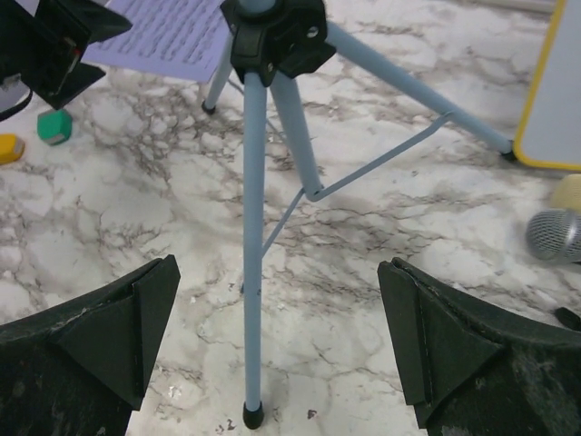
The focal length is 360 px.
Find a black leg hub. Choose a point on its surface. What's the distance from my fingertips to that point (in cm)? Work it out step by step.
Where the fingertips would meet: at (279, 267), depth: about 14.9 cm
Black leg hub: at (281, 38), depth: about 18.5 cm
Ahead = object depth - fingertip depth = 18.5 - 14.9 = 3.6 cm
Right of the fingertips: about 0.0 cm
Down from the fingertips: about -11.5 cm
Distance = sqrt(ahead^2 + right^2 + down^2) = sqrt(3.6^2 + 0.0^2 + (-11.5)^2) = 12.1 cm
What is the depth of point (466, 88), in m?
0.44
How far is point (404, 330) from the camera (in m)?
0.12
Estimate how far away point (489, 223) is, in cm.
37.0
